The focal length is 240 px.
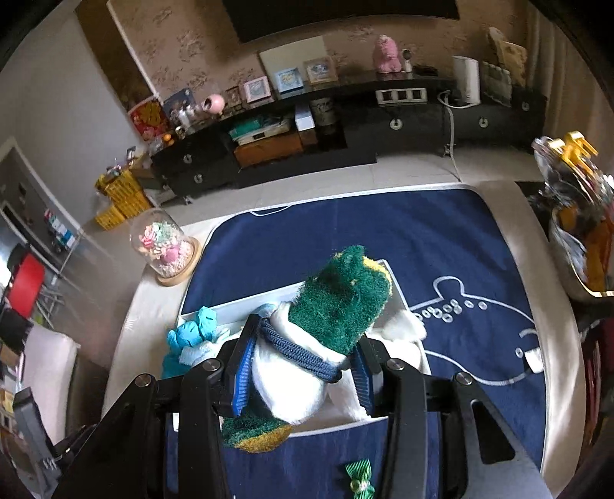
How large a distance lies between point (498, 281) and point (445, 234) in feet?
0.373

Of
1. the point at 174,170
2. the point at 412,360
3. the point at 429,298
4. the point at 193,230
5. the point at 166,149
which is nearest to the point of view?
the point at 412,360

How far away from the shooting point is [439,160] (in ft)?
3.129

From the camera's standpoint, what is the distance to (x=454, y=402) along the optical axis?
0.054 metres

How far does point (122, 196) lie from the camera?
1566mm

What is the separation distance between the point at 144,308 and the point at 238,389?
0.468 m

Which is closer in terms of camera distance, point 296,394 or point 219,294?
point 296,394

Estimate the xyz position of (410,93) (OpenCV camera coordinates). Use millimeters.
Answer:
(492, -739, 771)

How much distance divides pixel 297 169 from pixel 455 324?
1095 mm

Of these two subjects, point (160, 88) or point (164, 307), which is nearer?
point (164, 307)

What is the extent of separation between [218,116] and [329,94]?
608 mm

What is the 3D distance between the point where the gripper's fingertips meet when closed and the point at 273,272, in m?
0.245

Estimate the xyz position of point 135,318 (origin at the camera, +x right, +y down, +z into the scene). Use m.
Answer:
(-0.356, 0.126, 0.409)

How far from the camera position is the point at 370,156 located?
1.041 meters

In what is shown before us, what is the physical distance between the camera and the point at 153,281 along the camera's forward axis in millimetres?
458

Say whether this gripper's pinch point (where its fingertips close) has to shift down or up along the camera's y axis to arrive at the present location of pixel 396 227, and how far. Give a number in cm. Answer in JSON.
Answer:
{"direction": "up", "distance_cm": 8.8}

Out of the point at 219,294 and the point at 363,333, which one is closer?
the point at 363,333

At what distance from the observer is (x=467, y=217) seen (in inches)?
12.40

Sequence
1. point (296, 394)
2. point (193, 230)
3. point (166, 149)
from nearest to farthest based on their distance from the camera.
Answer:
point (296, 394) < point (193, 230) < point (166, 149)

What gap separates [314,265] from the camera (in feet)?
1.168

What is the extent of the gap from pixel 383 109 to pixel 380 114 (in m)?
0.026

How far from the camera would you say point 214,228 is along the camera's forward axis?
0.490 meters

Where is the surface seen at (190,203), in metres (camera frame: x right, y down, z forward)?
(-0.737, -0.379, 1.437)

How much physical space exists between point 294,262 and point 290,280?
0.033 metres

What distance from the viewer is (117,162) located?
4.687 feet

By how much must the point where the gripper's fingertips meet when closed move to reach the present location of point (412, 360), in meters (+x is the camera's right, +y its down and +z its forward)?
(0.102, 0.055, 0.053)

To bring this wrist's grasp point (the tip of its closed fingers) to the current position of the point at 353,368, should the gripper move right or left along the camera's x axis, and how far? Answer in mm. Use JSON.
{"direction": "right", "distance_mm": 22}
